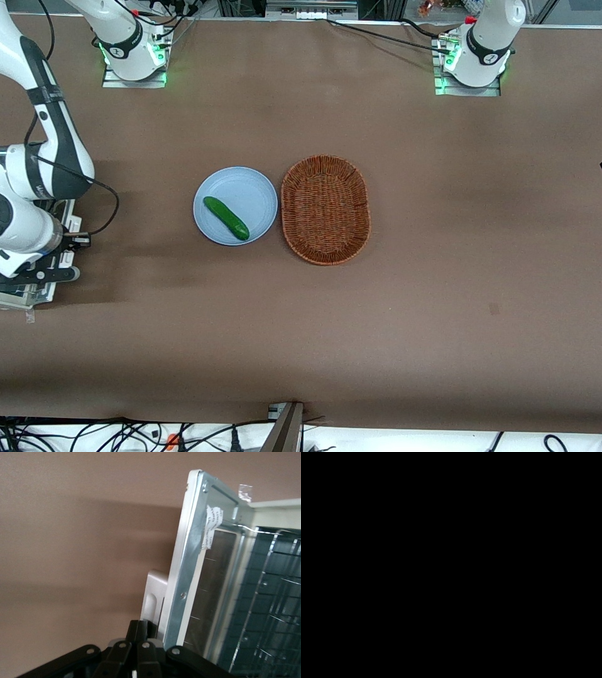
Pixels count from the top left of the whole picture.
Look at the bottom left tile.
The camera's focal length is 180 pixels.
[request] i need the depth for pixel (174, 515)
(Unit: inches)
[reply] Roughly 10.2 in.
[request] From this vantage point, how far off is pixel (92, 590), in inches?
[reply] It's roughly 10.3 in from the lens.
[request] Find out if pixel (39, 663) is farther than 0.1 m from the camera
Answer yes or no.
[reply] yes
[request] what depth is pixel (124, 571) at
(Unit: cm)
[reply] It's 26.4 cm away.
